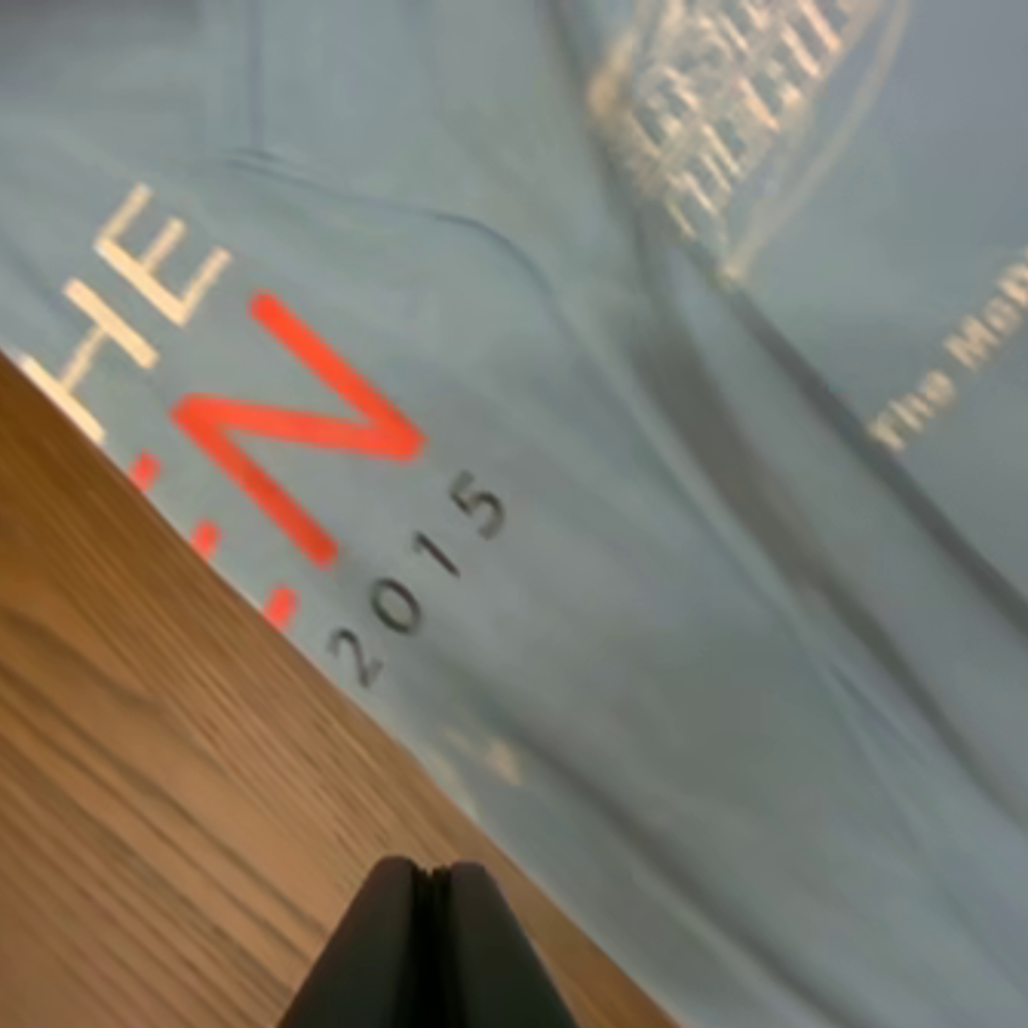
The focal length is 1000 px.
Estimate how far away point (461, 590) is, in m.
0.23
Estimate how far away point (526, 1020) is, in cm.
6.3
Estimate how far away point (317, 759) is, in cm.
25.6
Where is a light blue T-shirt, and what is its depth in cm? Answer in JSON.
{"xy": [486, 326], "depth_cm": 23.0}
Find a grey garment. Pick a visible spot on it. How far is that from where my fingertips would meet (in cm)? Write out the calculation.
Where the fingertips would meet: pixel (424, 914), depth ≈ 9.5 cm
Grey garment: pixel (590, 553), depth ≈ 22.6 cm
Ahead = object depth - fingertip depth = 22.6 - 9.5 = 13.1 cm
Right of the fingertips ≈ 3.7 cm
Down from the fingertips ≈ -3.4 cm
Distance = sqrt(ahead^2 + right^2 + down^2) = sqrt(13.1^2 + 3.7^2 + (-3.4)^2) = 14.0 cm
